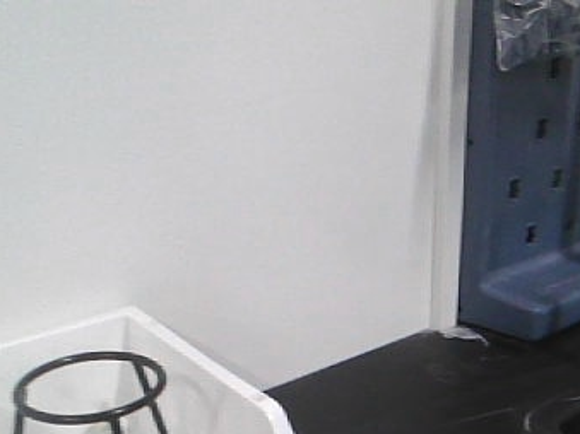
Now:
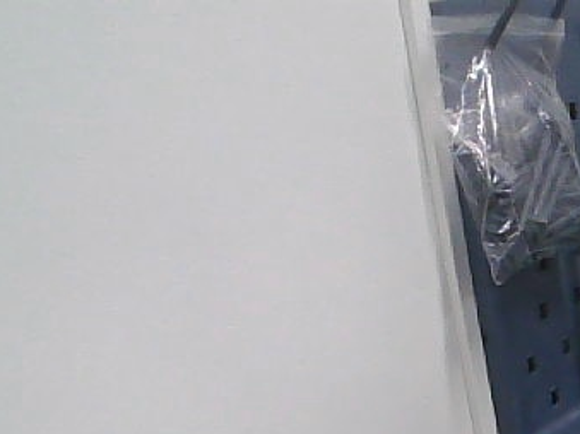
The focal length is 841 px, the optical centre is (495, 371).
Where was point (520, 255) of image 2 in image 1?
[536, 41]
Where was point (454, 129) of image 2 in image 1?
out of view
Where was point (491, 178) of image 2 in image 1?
out of view
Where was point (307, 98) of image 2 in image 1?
out of view
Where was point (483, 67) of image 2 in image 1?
out of view
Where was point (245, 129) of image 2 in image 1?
out of view
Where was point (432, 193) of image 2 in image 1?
out of view
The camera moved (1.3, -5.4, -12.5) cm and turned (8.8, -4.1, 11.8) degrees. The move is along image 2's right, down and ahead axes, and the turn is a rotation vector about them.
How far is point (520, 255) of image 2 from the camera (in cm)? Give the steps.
In image 1: (536, 41)
Lens distortion: small
With the camera's turn undone = (536, 41) rotated by (-8.8, 4.1, -11.8) degrees = (540, 174)
Disparity in y = 174 - 255 = -81 px
Pixels from centre = 174 - 371 = -197 px
Depth = (focal length * move down - pixels from centre * move ahead) / disparity = (841 * (-5.4) - (-197) * (-12.5)) / (-81) = (-4541.4 - 2462.5) / (-81) = -7003.9 / (-81) = 86.5 cm
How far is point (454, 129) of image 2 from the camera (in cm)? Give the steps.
In image 1: out of view, so can't triangulate
Depth by eye ≈ 85.8 cm
